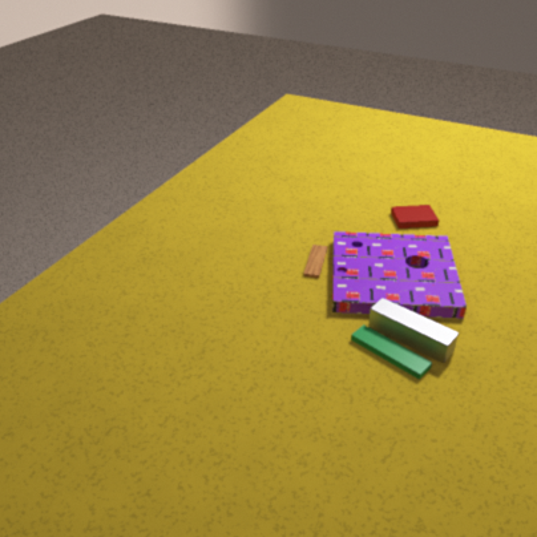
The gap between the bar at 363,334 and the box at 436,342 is 1 cm.
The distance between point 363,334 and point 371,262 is 17 cm.
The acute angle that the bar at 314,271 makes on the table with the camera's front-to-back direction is 14°.
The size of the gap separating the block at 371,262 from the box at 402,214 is 5 cm.
